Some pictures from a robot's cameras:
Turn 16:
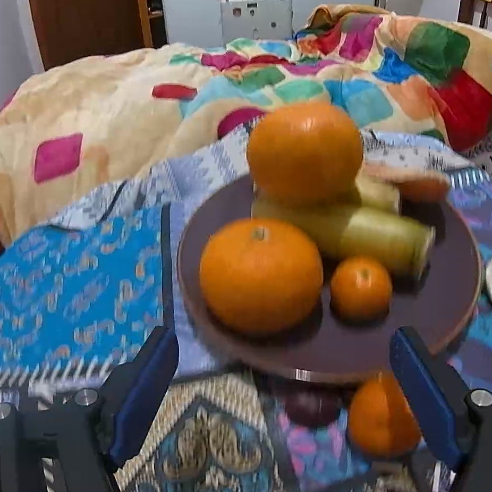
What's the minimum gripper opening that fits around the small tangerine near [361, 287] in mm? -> 33mm
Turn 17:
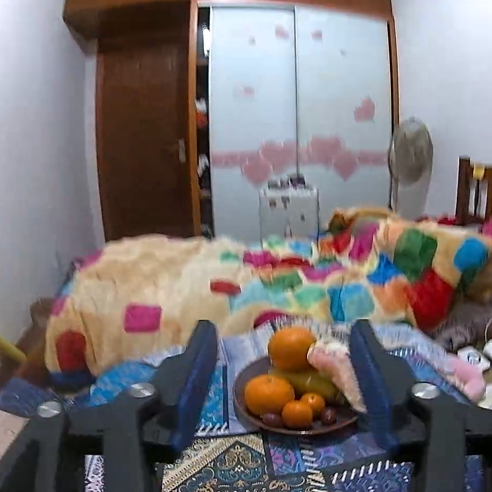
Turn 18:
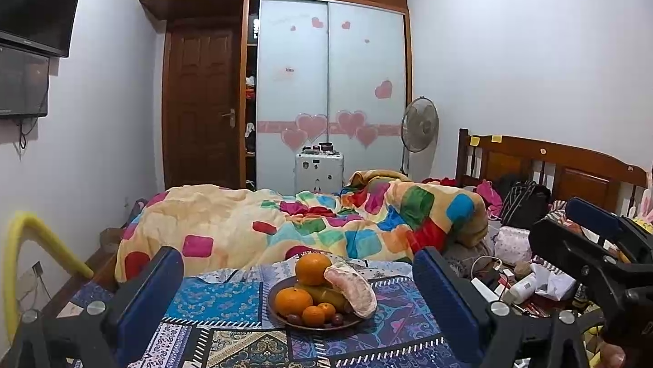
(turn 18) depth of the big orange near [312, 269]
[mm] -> 457mm
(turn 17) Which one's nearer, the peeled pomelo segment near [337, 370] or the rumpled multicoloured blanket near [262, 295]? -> the peeled pomelo segment
